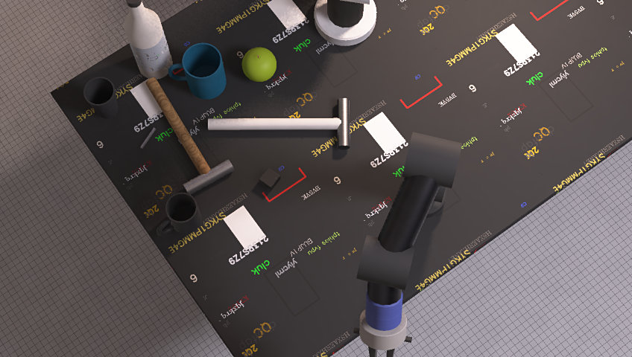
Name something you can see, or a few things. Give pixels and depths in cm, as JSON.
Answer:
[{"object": "mug", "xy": [202, 67], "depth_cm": 240.5}, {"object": "bottle", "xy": [147, 40], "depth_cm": 222.7}]

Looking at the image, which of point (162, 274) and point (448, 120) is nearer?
point (448, 120)

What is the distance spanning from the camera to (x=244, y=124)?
2.335 metres

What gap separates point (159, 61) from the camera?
2329 millimetres

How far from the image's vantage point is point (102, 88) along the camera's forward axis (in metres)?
2.336

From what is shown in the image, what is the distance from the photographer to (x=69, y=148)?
10.059ft

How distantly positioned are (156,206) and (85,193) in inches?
30.73

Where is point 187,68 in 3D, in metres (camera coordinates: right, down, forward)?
(-0.278, -0.238, 2.351)

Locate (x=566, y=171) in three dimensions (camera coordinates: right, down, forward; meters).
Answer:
(0.533, -0.015, 2.317)

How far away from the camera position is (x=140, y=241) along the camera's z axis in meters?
2.971

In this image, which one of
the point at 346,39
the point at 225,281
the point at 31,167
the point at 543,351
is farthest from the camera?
the point at 31,167

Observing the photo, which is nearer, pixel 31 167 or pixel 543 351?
pixel 543 351

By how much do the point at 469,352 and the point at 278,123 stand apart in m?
0.919

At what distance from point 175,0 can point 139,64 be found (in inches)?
36.24

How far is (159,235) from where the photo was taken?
2240mm

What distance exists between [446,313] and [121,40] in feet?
4.032

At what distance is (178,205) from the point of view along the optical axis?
228.5 centimetres

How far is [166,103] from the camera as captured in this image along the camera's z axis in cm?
235.2
